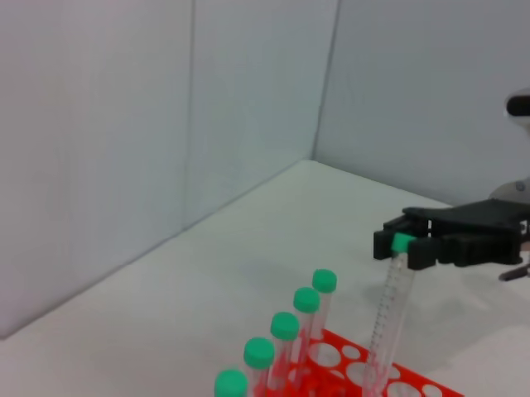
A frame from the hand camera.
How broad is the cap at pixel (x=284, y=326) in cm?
2.1 cm
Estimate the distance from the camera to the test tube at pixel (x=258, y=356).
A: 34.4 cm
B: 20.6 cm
A
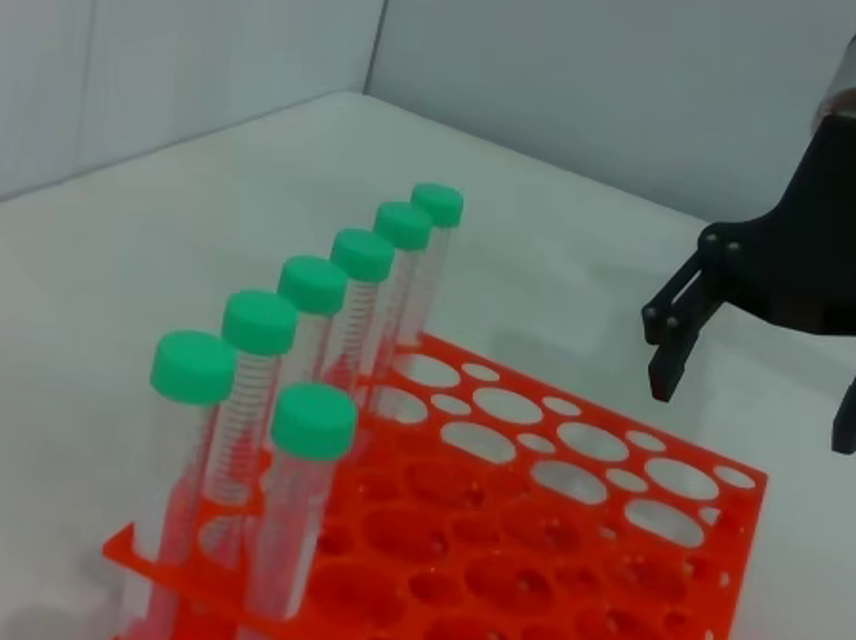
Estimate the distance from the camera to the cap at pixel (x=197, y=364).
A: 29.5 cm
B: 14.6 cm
A
